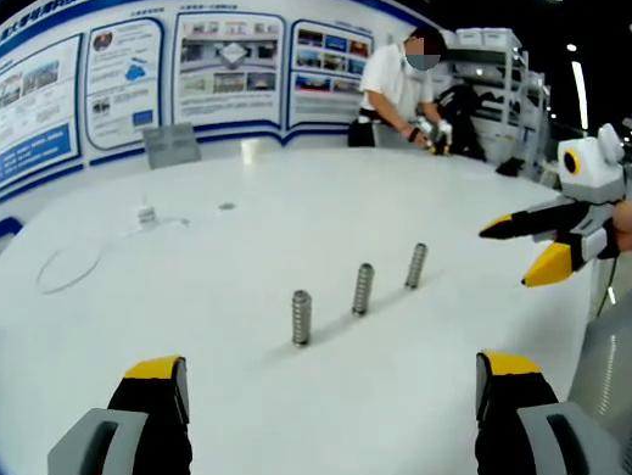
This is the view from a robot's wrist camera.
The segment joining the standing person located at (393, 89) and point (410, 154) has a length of 41.2 cm.
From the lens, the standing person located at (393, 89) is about 128.3 cm away.
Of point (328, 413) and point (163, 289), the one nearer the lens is point (328, 413).
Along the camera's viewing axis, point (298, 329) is 20.7 cm out.
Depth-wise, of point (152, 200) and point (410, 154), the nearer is point (152, 200).
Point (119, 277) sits 28.2 cm from the camera.
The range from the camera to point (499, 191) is 76.4 cm.
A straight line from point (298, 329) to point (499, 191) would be 91.9 cm long.
